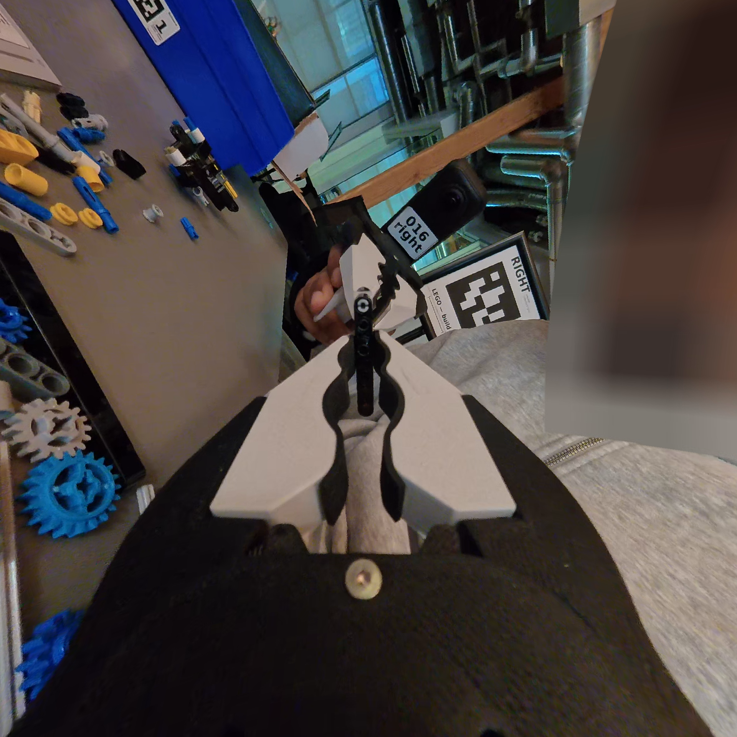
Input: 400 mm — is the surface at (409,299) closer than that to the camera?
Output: Yep.
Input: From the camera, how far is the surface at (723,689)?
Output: About 133 mm.
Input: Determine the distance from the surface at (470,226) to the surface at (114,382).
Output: About 4695 mm.
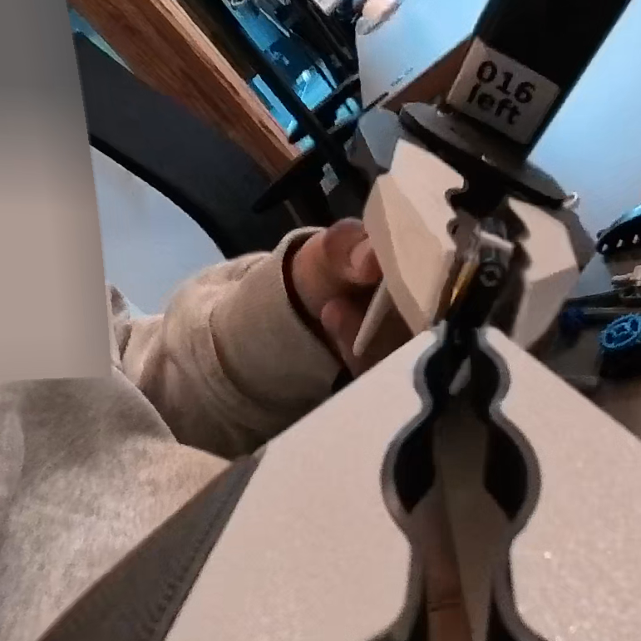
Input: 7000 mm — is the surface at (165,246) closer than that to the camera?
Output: Yep.
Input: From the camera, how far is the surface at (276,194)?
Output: About 1084 mm.
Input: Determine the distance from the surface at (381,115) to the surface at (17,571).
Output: About 202 mm.
